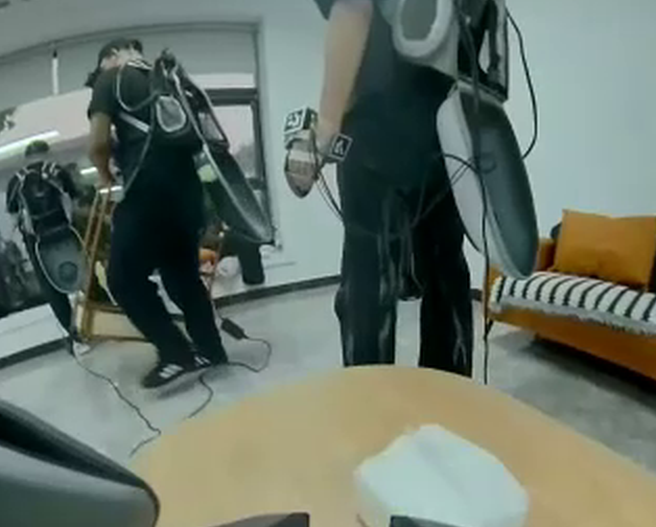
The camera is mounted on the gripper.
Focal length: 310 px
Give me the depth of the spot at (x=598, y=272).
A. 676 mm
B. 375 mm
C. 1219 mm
C
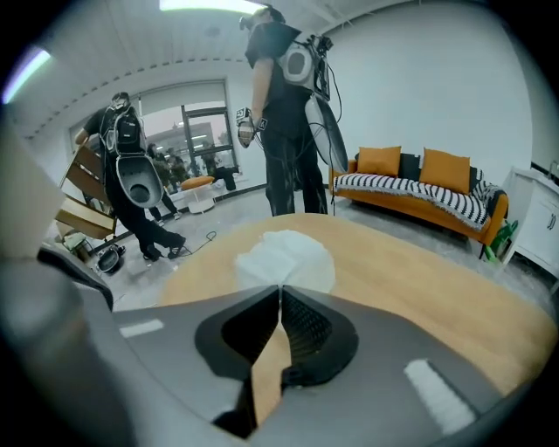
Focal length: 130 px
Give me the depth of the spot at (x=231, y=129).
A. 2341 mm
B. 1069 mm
A
